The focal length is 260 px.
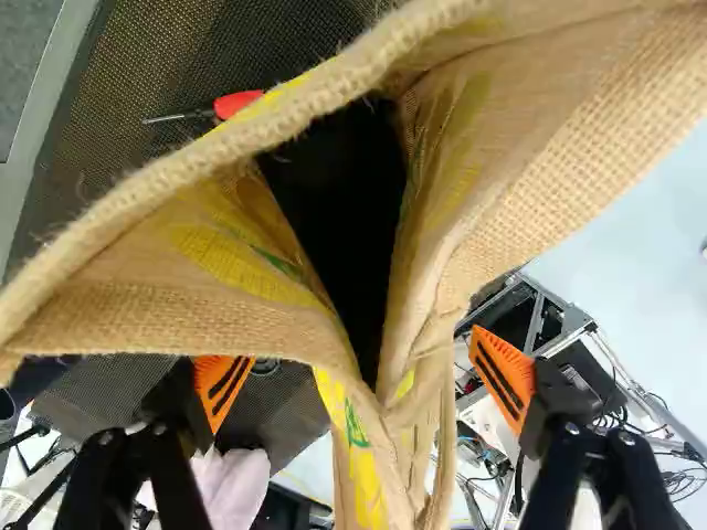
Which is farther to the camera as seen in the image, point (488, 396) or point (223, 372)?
point (488, 396)

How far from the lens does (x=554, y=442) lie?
0.10m

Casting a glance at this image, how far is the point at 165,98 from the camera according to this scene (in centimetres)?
32.5

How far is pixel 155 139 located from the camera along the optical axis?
0.34 metres

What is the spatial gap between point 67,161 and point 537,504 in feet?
1.89

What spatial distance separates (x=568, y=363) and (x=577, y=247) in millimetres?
659

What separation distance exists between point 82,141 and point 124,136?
6.1 centimetres

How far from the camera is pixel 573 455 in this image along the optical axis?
0.09m

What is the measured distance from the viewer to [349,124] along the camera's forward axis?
331mm

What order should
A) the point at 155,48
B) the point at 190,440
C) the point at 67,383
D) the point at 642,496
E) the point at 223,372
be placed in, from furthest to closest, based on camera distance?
1. the point at 67,383
2. the point at 155,48
3. the point at 223,372
4. the point at 190,440
5. the point at 642,496

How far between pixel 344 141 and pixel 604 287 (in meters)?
1.34

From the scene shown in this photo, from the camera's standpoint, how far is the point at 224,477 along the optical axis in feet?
1.50

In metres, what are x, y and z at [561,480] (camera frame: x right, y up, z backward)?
(0.067, -0.069, -0.085)

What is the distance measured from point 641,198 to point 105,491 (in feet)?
4.93

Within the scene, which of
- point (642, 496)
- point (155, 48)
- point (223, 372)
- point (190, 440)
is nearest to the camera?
point (642, 496)

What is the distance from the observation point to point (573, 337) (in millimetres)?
542

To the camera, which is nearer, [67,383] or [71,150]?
[71,150]

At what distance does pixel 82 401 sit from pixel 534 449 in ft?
2.49

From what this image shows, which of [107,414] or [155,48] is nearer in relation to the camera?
[155,48]

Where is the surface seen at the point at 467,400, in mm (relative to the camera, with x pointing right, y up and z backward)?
(246, -291, -614)

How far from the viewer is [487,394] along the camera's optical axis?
0.59 m

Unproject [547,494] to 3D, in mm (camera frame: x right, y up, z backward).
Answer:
(59, -70, -82)

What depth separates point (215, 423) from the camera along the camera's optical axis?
12.9 centimetres
